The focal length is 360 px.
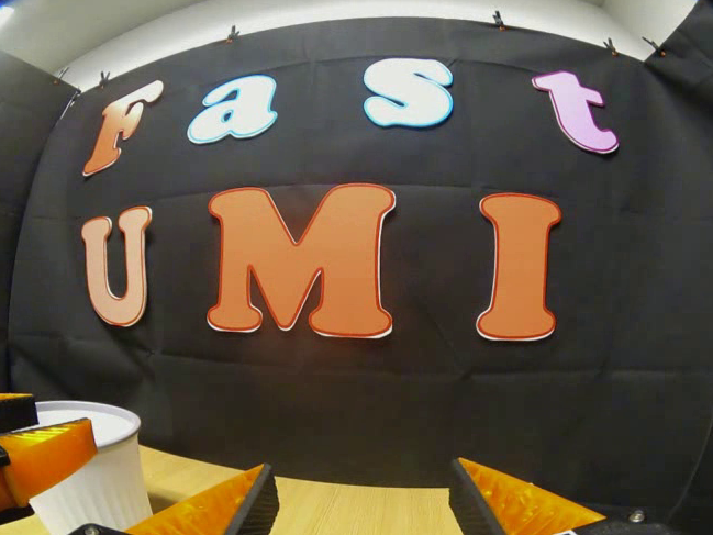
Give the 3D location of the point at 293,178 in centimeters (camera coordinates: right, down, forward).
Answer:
(-11.2, -19.2, 65.3)

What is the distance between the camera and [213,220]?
0.670m

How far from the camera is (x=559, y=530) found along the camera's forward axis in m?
0.062

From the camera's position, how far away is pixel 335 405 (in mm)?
590

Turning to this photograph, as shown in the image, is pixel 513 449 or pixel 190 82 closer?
pixel 513 449

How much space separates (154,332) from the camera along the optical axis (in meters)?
0.665

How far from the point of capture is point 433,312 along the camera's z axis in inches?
23.13

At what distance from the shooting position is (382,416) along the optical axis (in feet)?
1.892

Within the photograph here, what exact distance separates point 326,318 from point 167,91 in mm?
793

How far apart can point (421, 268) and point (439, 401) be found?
0.259 metres

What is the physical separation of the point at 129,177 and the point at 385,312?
2.265ft

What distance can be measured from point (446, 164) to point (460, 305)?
28.5 cm

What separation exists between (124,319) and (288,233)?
42.9 cm

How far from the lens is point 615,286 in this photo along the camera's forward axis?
0.552m

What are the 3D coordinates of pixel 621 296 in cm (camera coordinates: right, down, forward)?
(49.6, 2.9, 54.8)

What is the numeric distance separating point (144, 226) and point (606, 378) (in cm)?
100.0

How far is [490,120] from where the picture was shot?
2.035 ft

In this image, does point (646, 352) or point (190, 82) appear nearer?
point (646, 352)

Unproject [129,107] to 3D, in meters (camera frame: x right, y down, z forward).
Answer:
(-0.600, -0.549, 0.765)

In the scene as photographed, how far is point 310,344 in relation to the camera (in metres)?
0.611
